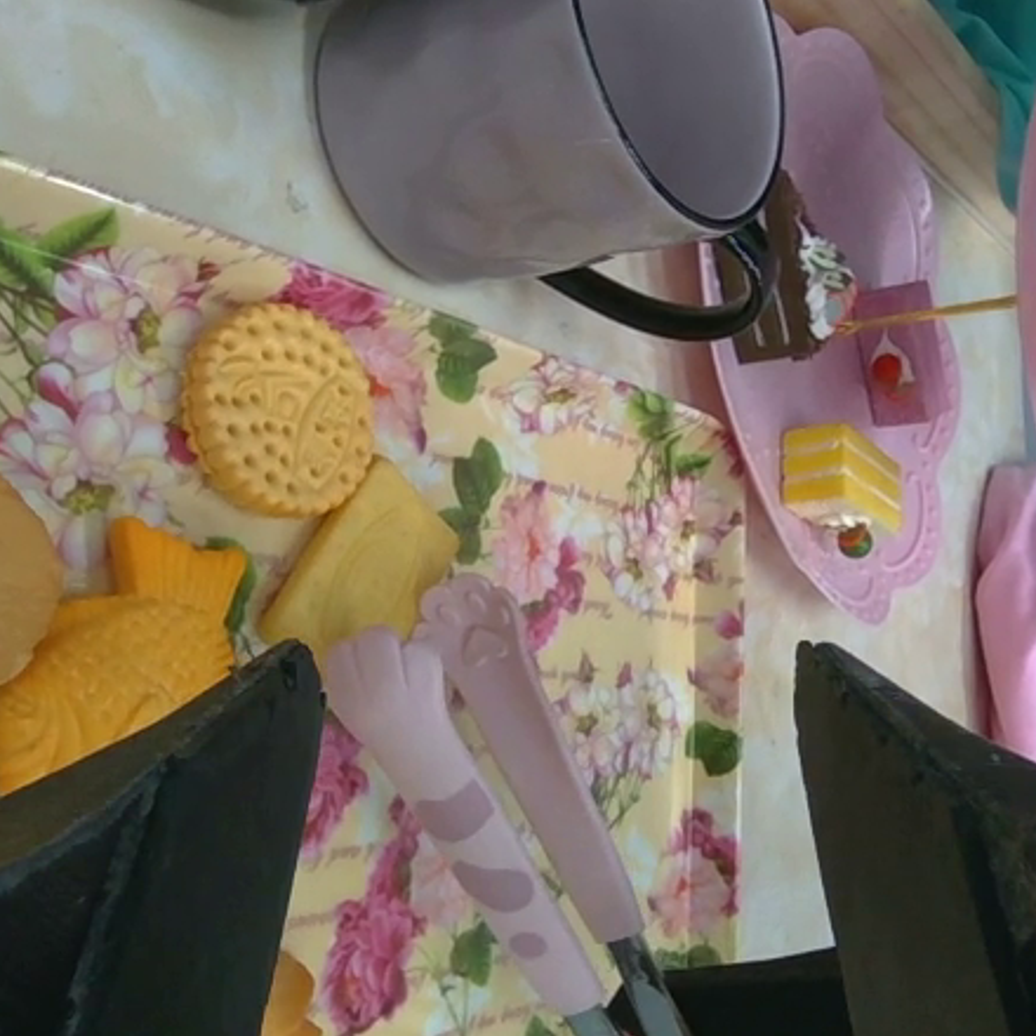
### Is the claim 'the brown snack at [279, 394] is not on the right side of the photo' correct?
yes

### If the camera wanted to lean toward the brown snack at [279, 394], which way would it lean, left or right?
left

